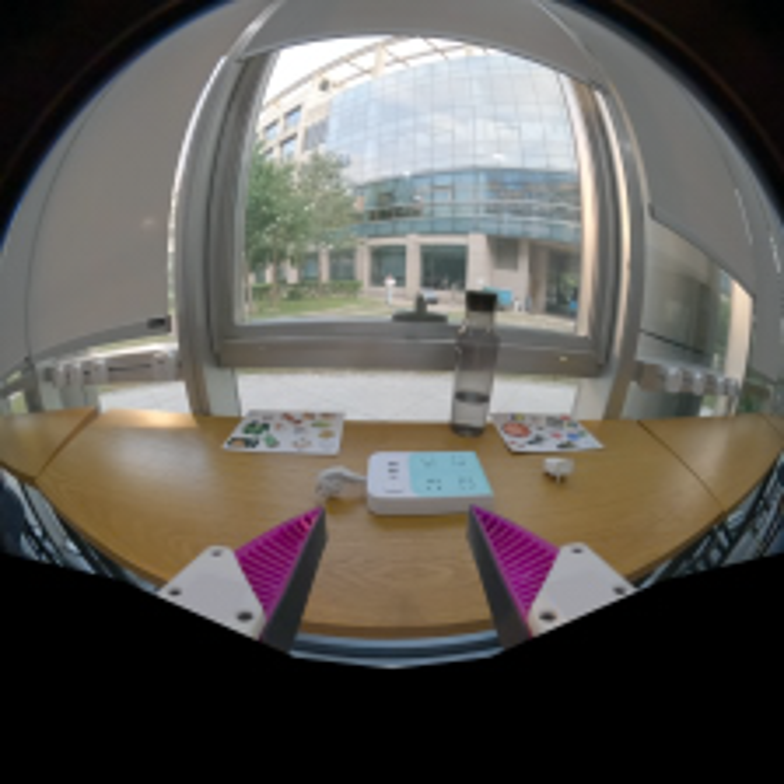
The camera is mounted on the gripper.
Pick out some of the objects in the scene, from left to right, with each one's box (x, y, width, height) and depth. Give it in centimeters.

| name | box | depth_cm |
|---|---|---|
| colorful sticker sheet | [224, 410, 119, 45] | 53.5 |
| white power strip | [368, 452, 126, 62] | 37.3 |
| clear water bottle | [452, 290, 48, 148] | 47.7 |
| colorful sticker sheet | [490, 413, 112, 39] | 54.9 |

